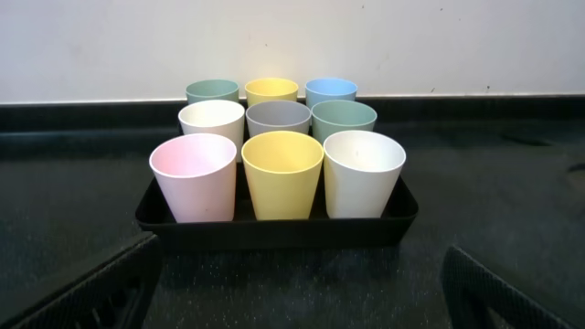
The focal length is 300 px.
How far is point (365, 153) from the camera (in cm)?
31.2
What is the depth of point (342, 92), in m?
0.47
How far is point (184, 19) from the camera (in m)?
0.43
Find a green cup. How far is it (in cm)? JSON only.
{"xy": [340, 115], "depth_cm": 39.7}
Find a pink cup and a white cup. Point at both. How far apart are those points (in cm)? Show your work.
Pink cup: pixel (192, 161), depth ~ 30.1 cm
White cup: pixel (364, 154), depth ~ 31.3 cm
Gap across the image ~ 17.8 cm
Depth gap = 31.3 - 30.1 = 1.2 cm
Distance = sqrt(gap across the image**2 + depth gap**2) = sqrt(17.8**2 + 1.2**2) = 17.8 cm
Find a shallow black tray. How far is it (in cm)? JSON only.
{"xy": [247, 233], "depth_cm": 27.7}
